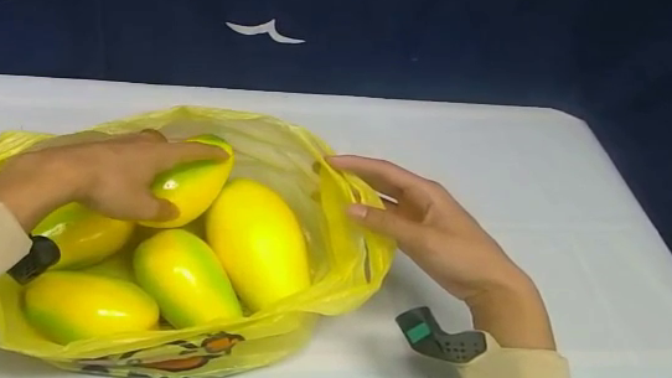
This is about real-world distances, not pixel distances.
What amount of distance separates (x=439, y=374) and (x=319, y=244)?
0.499 feet

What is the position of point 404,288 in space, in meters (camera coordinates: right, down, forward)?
(0.058, 0.101, 0.592)

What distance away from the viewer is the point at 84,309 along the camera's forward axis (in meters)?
0.428

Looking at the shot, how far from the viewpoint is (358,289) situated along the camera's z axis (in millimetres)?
473

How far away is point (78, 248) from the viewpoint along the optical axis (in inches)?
18.47

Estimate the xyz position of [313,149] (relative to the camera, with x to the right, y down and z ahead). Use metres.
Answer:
(-0.019, -0.036, 0.490)

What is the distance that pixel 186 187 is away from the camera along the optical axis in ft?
1.574

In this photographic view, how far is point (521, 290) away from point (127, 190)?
28.8 cm

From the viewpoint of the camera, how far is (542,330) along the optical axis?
1.553 ft

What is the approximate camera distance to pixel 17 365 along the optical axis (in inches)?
16.64

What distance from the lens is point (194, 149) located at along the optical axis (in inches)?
17.27

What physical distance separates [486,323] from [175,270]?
229mm

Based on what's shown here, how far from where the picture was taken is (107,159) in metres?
0.364

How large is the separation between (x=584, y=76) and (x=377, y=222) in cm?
42.1

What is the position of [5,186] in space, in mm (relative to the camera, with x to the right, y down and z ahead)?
(-186, 0, 307)

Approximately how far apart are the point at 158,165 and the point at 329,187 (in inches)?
5.96

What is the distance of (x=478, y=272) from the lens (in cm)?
46.8
